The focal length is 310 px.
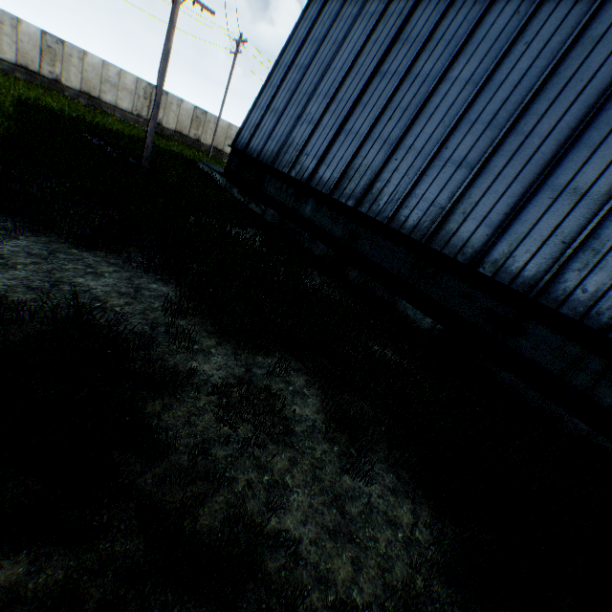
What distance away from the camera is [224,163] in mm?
28297

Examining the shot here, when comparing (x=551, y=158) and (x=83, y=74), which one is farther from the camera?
(x=83, y=74)

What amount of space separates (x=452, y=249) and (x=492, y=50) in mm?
5838

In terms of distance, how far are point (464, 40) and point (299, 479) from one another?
482 inches

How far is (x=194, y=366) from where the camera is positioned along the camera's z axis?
3559 mm

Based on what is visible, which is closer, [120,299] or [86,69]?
[120,299]

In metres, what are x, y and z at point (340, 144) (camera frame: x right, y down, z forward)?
(1.30, -6.01, 11.42)

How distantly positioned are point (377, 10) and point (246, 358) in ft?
48.6

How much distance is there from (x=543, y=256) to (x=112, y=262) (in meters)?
8.62

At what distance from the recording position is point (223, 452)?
296 centimetres

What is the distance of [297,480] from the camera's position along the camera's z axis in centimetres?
303

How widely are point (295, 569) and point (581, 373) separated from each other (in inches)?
260

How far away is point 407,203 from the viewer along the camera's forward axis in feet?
29.8

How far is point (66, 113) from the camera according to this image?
14219 mm

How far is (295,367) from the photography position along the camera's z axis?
470cm

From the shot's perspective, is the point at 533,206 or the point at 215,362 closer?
the point at 215,362

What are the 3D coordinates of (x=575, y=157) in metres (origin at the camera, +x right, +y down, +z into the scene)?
(5.93, -3.27, 6.74)

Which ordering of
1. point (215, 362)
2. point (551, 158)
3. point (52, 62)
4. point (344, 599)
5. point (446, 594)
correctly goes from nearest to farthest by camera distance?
point (344, 599) < point (446, 594) < point (215, 362) < point (551, 158) < point (52, 62)

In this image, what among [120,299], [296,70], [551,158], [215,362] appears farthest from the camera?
[296,70]

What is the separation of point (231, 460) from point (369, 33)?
15123 mm

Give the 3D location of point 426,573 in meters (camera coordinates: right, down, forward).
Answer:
(1.04, 2.31, 2.64)

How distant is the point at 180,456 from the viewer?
2754mm

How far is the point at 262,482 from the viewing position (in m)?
2.86
